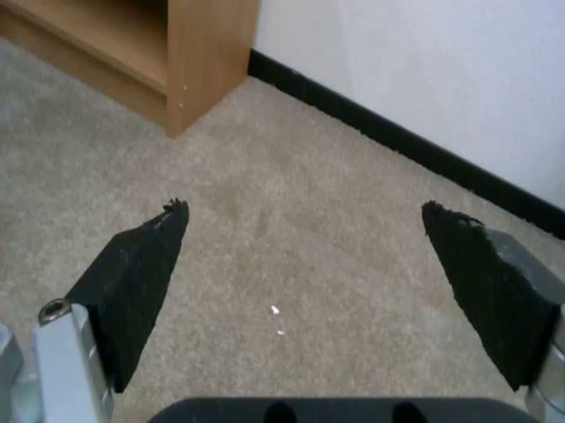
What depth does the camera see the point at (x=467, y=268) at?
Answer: about 9.4 centimetres
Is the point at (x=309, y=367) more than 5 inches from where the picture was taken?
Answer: yes
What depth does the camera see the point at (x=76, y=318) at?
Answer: about 6.6 centimetres
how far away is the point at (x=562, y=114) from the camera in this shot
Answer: about 55.5 centimetres
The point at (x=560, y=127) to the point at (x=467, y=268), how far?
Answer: about 69.4 centimetres
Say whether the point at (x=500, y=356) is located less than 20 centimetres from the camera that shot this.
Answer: yes
